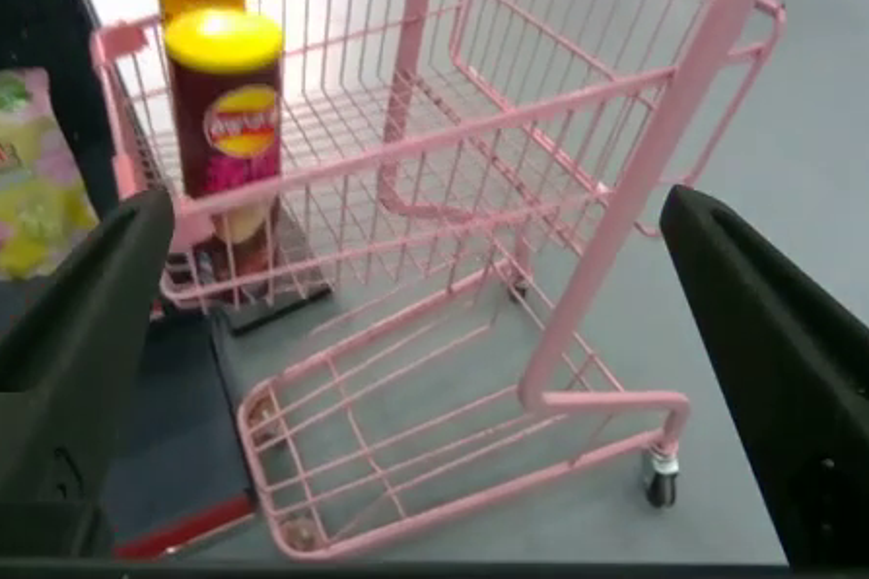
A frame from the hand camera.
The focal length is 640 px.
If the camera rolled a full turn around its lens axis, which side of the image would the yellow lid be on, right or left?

left

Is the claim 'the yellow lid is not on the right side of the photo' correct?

yes

